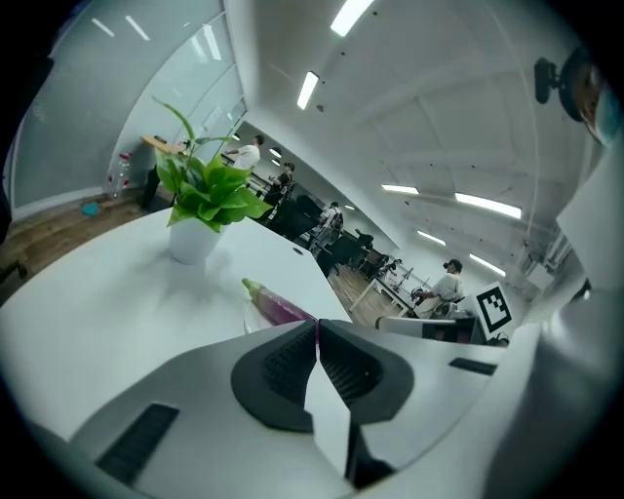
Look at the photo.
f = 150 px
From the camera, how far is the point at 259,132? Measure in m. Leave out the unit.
3.31
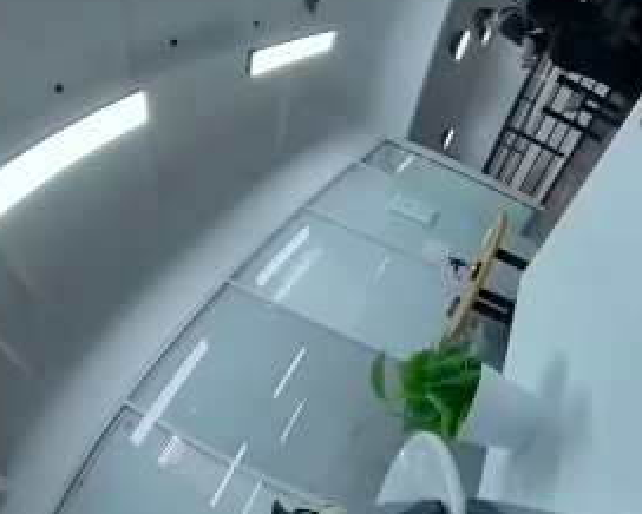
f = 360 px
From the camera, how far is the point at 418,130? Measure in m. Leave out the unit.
4.73
